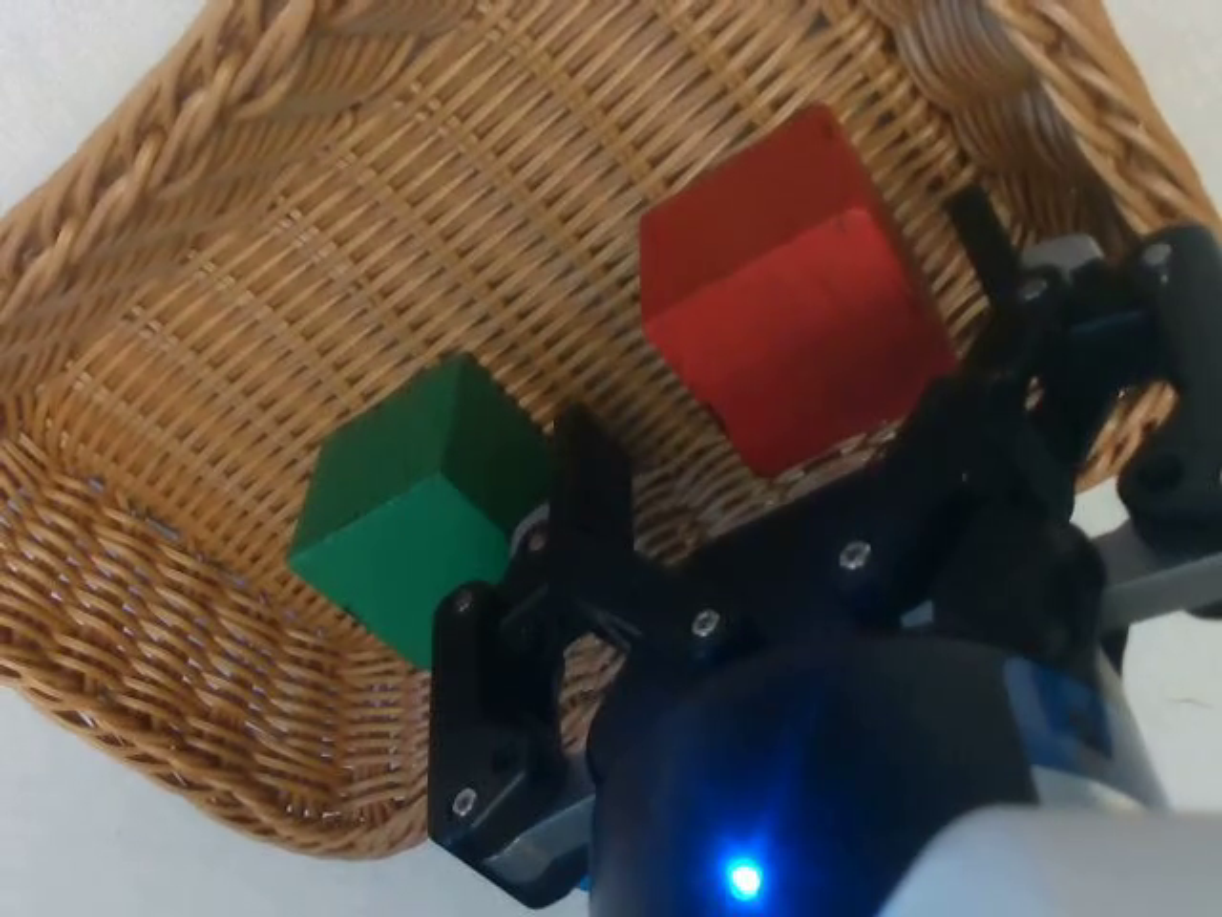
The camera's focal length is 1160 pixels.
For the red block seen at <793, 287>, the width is 5 centimeters.
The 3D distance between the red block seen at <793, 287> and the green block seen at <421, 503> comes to 10 centimeters.
